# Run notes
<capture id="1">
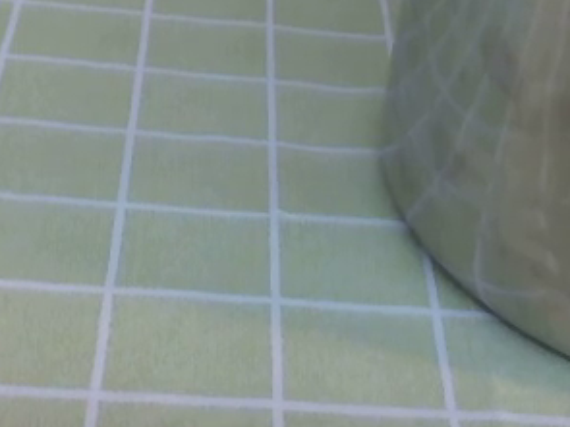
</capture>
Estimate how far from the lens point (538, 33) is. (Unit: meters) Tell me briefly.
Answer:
Point (538, 33) is at a depth of 0.306 meters.
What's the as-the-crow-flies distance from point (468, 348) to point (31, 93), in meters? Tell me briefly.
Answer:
Going straight from point (468, 348) to point (31, 93) covers 0.194 meters.
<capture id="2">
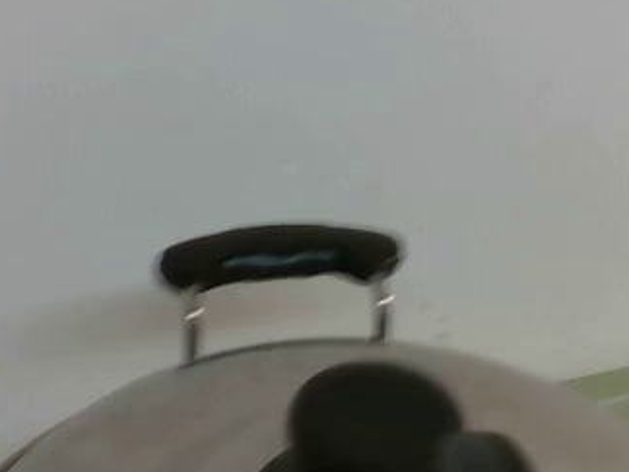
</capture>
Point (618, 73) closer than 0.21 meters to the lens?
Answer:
No.
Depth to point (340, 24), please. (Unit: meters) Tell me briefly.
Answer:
The depth of point (340, 24) is 0.436 meters.
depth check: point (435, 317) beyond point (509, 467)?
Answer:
Yes.
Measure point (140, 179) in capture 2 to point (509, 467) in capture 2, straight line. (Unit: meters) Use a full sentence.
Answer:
The estimated distance from point (509, 467) in capture 2 to point (140, 179) in capture 2 is 0.355 meters.
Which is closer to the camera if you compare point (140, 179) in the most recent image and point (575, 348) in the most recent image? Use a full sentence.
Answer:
Of the two, point (140, 179) in the most recent image and point (575, 348) in the most recent image, the one nearest the camera is point (140, 179) in the most recent image.
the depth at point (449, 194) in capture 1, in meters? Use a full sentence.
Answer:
Relative to the camera, point (449, 194) in capture 1 sits at a depth of 0.368 meters.
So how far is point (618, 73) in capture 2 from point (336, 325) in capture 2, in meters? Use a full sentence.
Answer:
The segment joining point (618, 73) in capture 2 and point (336, 325) in capture 2 has a length of 0.162 meters.
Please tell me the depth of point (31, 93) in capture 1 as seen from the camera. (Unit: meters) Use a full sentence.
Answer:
In camera coordinates, point (31, 93) in capture 1 has a depth of 0.446 meters.
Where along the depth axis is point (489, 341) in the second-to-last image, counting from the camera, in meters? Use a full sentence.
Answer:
Point (489, 341) in the second-to-last image has a depth from the camera of 0.365 meters.
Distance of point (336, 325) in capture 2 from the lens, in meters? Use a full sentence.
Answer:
The picture puts point (336, 325) in capture 2 at a depth of 0.531 meters.
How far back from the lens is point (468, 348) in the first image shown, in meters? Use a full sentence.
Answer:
The camera's distance to point (468, 348) in the first image shown comes out to 0.361 meters.
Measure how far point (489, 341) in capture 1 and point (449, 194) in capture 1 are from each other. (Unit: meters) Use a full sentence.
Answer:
Taking depth into account, point (489, 341) in capture 1 and point (449, 194) in capture 1 are 0.048 meters apart.
